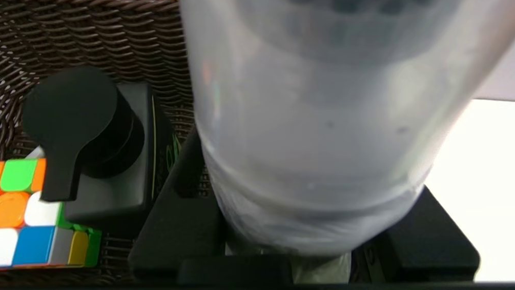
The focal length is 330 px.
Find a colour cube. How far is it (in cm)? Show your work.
Position in the image: (12, 218)
Endpoints: (16, 160), (21, 267)
Size in the image = √((21 - 16)² + (267 - 160)²) = 107 px
Actual size ≈ 5.7 cm
Distance = focal length · actual size / size in the image = 330 · 5.7 / 107 = 17.6 cm
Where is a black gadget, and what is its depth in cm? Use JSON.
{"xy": [99, 151], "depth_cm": 11.4}
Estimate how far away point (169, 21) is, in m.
0.201
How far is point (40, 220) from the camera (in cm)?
17.2
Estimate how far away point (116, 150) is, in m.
0.122
